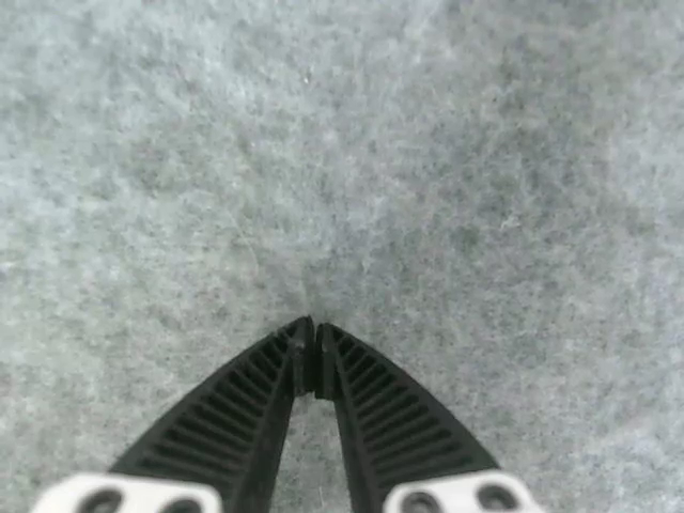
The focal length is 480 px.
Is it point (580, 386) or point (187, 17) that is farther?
point (580, 386)

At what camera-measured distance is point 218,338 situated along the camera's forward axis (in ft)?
0.393

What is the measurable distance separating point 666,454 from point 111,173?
0.548ft

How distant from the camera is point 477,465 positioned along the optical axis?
0.262 ft

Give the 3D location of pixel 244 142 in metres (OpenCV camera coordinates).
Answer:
(-0.022, -0.025, 0.113)

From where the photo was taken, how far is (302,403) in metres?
0.125

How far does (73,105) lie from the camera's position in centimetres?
10.8

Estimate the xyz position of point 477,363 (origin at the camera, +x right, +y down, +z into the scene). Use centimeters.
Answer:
(3.7, 3.0, 13.0)

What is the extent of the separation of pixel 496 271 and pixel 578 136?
3.9cm

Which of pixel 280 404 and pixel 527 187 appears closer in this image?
pixel 280 404

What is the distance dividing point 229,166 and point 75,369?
2.42 inches

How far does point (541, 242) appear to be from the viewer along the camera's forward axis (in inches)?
4.92

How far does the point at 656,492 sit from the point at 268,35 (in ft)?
0.539

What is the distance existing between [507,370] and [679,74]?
0.087 meters

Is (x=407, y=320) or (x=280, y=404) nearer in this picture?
(x=280, y=404)

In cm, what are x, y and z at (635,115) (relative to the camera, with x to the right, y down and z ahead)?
(7.5, -3.4, 12.2)

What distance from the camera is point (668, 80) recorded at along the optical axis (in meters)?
0.121

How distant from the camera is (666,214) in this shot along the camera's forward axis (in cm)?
12.7

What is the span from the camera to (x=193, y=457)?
0.267 ft

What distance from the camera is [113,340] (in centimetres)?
11.7
